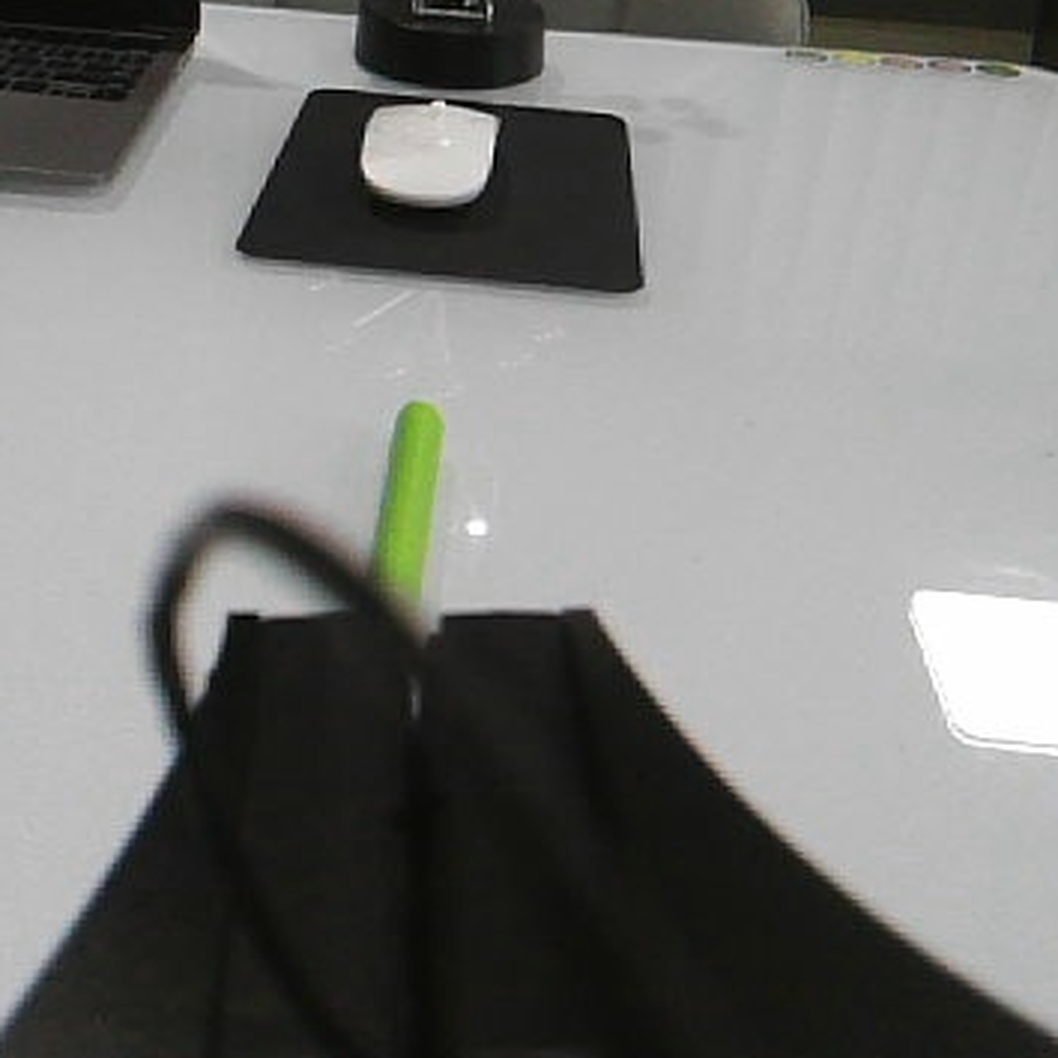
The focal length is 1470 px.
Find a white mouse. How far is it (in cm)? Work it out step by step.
Position in the image: (428, 153)
Edges: (362, 143), (492, 162)
Span in pixels = √((492 − 362)² + (162 − 143)²) = 131 px
Real span ≈ 5.8 cm
Distance = focal length × real span ÷ span in pixels = 1470 × 5.8 ÷ 131 = 65.1 cm
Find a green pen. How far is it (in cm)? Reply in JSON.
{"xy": [401, 554], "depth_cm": 39.9}
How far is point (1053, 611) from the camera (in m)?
0.414
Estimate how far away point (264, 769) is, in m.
0.095
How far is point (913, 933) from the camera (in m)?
0.313
